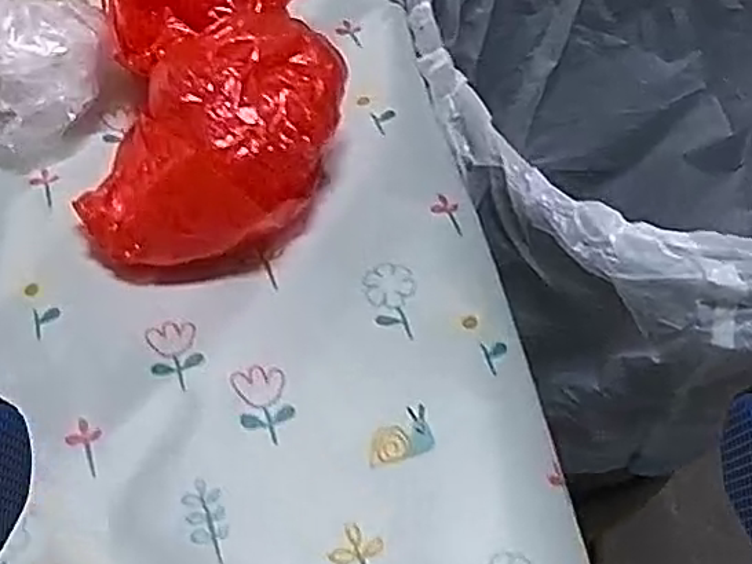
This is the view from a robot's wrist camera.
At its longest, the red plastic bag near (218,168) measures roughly 0.087 m.
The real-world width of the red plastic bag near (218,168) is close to 0.057 m.
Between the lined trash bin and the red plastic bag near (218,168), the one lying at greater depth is the lined trash bin.
